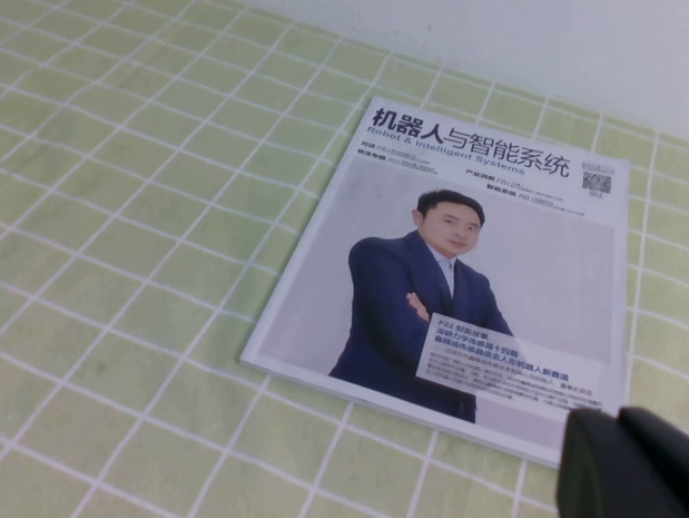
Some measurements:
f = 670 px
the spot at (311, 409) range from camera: 14.3 in
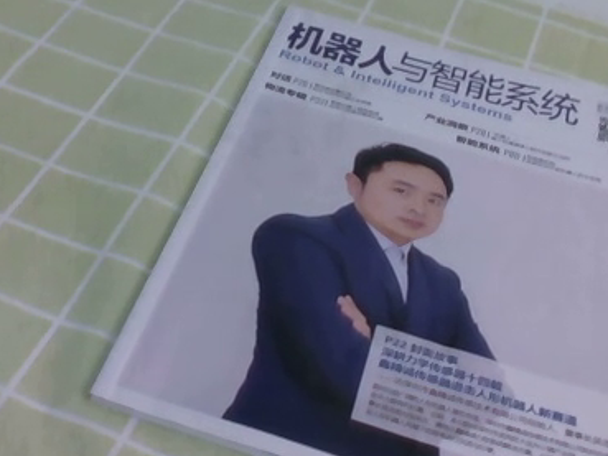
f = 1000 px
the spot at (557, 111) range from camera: 21.0 in
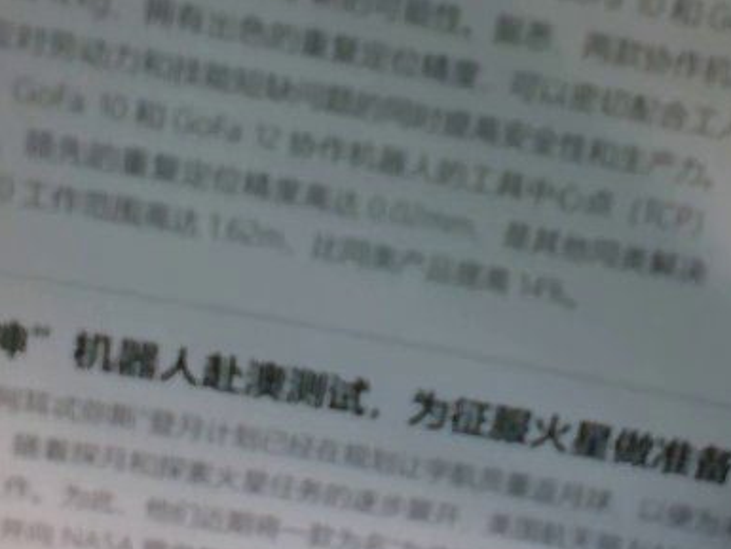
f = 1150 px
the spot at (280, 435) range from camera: 4.6 in
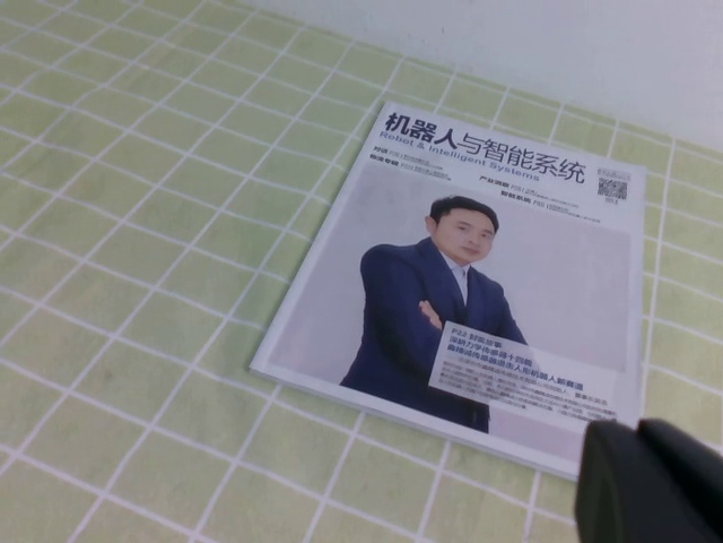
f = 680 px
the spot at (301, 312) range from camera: 16.0 in
